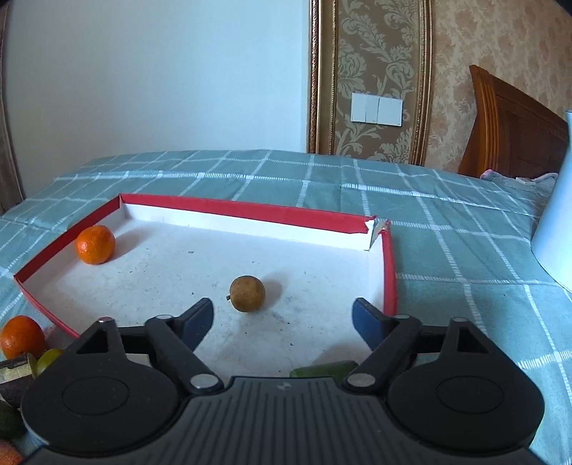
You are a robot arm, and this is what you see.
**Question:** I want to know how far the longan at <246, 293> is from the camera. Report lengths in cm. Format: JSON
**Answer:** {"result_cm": 18.1}

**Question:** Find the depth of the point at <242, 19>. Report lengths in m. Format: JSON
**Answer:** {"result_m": 0.599}

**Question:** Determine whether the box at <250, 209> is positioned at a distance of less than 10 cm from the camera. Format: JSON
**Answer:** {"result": false}

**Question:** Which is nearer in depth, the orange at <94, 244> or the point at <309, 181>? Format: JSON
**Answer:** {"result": "orange at <94, 244>"}

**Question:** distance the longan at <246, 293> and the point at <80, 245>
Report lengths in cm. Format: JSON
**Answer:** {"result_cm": 18.3}

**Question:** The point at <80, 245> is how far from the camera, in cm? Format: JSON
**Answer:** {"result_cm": 21.0}

